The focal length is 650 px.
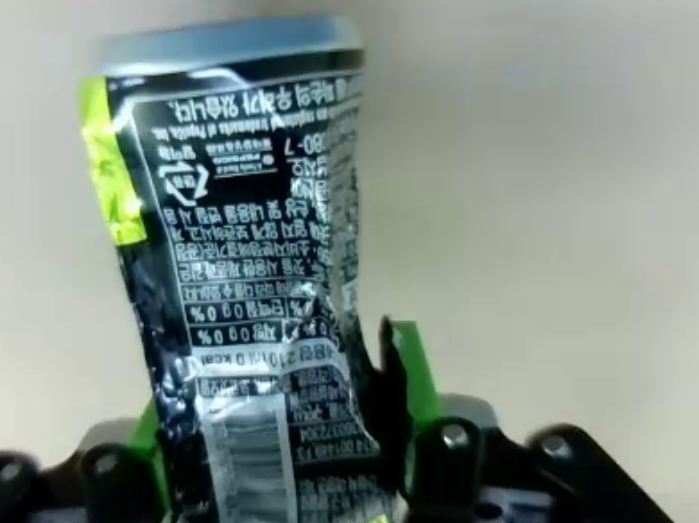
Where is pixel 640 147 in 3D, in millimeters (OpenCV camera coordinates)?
(100, -37, 206)

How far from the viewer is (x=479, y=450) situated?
0.341 ft

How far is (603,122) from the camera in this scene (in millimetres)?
203

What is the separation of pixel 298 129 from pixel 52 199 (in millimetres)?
143

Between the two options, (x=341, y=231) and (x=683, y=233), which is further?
(x=683, y=233)

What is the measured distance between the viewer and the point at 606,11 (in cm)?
18.9

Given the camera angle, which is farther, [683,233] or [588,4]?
[683,233]

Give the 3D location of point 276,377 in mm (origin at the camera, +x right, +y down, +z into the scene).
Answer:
(-13, 21, 116)

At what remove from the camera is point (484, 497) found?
0.107 metres

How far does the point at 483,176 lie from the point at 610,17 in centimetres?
6.8

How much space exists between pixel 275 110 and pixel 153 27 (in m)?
0.112

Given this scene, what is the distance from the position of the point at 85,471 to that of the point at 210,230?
0.046 m

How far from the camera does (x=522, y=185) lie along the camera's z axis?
8.30 inches

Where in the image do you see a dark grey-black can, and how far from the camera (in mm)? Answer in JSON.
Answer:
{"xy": [241, 316], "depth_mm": 112}

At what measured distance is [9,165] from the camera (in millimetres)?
204

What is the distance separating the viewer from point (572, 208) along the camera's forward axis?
0.704 feet

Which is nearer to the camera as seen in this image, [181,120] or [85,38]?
[181,120]

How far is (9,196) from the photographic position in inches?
8.20
